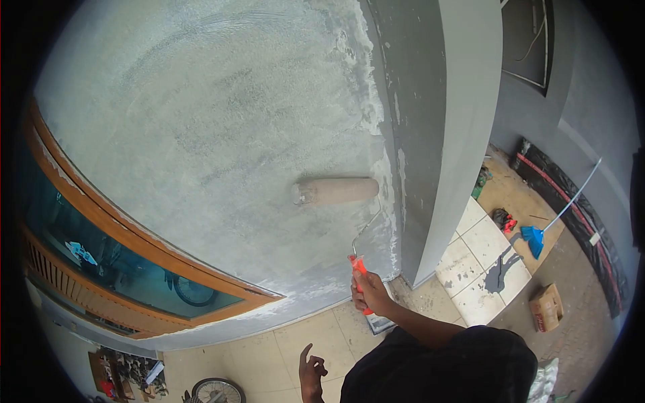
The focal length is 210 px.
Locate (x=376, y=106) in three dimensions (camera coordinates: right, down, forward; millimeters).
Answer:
(97, -199, 403)

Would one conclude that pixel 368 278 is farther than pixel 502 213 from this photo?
No

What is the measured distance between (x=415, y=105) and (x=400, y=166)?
9.12 inches

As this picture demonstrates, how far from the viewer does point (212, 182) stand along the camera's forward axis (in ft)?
1.252

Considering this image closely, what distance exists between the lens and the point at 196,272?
57.2cm

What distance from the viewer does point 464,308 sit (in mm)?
1185

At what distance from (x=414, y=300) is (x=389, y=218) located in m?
0.970

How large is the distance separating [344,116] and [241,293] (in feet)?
2.639

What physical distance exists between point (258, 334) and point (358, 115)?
1803 mm

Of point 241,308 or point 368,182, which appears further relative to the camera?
point 241,308

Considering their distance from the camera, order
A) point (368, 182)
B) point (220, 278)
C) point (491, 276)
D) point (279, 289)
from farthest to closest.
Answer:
point (491, 276)
point (279, 289)
point (220, 278)
point (368, 182)

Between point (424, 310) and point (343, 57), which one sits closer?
point (343, 57)

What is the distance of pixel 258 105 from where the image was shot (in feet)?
1.037

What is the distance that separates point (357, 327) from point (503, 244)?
1437mm

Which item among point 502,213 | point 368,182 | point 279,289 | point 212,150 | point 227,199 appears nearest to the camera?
point 212,150

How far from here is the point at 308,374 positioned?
1.280 feet

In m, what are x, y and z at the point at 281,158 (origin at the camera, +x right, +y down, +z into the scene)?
(-0.104, -0.086, 0.414)

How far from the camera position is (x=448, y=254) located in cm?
146.9

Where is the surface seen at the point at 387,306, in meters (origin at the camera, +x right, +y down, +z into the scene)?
(0.130, 0.248, 0.421)

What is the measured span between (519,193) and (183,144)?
98.13 inches

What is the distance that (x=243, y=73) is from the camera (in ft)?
0.864

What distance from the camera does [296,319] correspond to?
142.3 cm

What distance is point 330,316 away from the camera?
4.656 feet
